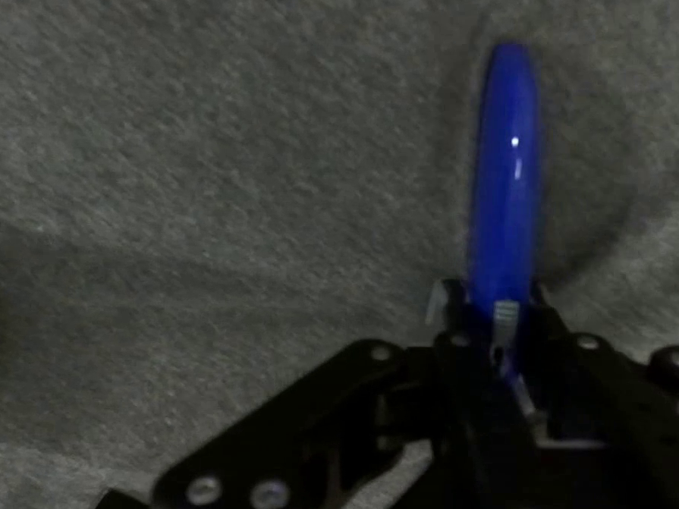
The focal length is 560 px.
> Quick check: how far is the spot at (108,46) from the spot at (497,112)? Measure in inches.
~4 inches
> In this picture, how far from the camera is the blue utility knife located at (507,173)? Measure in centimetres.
~13 centimetres
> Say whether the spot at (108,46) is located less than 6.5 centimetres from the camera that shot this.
no
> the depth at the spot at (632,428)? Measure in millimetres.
~86 millimetres
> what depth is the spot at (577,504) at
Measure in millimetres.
~80 millimetres
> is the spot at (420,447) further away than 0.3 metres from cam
no
